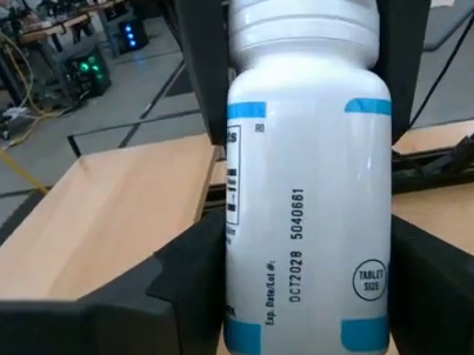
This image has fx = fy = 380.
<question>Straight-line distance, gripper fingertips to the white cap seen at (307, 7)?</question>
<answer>6.0 cm from the fingertips.</answer>
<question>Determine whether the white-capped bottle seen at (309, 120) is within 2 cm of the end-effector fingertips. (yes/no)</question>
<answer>No</answer>
